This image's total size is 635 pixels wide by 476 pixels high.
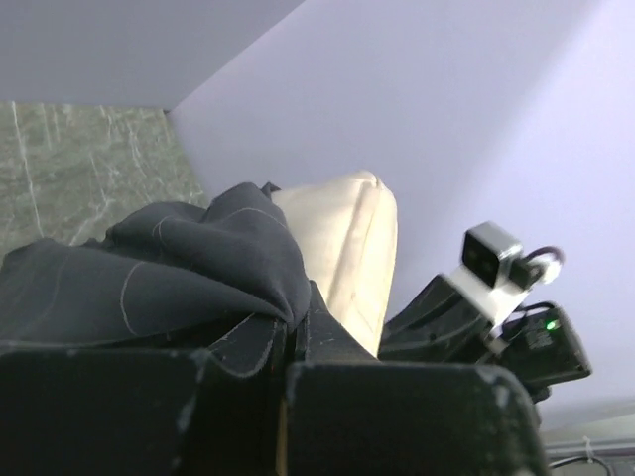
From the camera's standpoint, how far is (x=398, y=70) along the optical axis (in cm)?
72.1

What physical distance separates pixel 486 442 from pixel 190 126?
100.3 cm

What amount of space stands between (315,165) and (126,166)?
0.38m

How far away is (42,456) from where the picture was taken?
0.03 meters

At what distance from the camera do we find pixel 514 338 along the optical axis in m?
0.34

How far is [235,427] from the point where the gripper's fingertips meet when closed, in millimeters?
97

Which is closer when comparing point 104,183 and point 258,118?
point 104,183

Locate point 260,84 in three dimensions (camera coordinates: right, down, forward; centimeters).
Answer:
(-12.0, -33.7, 83.6)

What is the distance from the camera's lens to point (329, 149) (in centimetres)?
81.2

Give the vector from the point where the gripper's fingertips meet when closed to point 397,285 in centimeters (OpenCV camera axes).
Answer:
(18.1, 7.8, 68.7)

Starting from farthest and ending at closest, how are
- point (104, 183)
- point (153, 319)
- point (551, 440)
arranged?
point (551, 440) → point (104, 183) → point (153, 319)

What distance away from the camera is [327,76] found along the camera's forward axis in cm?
77.4

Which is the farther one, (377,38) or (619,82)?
(377,38)

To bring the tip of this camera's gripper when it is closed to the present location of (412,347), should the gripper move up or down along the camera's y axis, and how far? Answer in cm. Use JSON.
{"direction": "down", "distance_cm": 6.3}

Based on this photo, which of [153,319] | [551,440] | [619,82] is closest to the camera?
[153,319]

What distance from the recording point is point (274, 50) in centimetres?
80.4

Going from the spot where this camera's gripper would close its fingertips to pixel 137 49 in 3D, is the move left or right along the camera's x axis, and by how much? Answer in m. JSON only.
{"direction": "left", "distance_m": 0.300}

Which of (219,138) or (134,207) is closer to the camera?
(134,207)

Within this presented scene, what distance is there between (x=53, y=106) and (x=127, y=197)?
0.647ft

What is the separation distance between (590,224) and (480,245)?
0.51m

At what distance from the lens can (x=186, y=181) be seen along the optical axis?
0.89m

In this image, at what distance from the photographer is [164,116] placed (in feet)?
3.00

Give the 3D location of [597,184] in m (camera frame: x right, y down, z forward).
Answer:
(0.478, -0.094, 0.651)

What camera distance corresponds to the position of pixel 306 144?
2.722ft

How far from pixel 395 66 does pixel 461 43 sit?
0.12m

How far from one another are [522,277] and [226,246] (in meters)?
0.26

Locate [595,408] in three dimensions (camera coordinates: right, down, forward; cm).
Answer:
(54.5, 32.7, 74.9)
